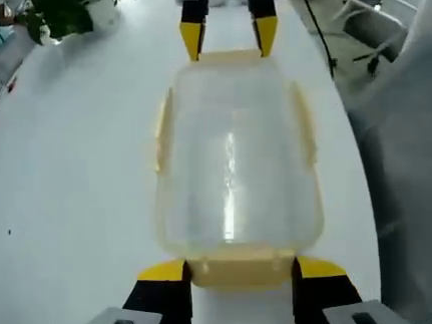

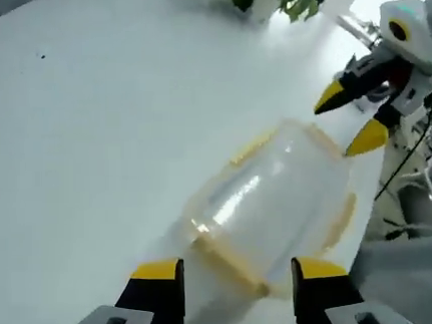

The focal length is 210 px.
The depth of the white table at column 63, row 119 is 21.7 centimetres.
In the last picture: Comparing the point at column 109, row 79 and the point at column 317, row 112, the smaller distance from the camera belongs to the point at column 317, row 112.
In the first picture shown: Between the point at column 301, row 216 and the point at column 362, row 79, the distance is 152.0 centimetres.
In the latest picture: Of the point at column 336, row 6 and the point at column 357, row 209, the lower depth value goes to the point at column 357, row 209.
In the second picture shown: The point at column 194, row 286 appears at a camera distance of 17.2 centimetres.
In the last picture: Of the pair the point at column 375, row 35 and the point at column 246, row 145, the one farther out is the point at column 375, row 35.
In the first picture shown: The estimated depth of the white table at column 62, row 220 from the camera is 23.9 centimetres.
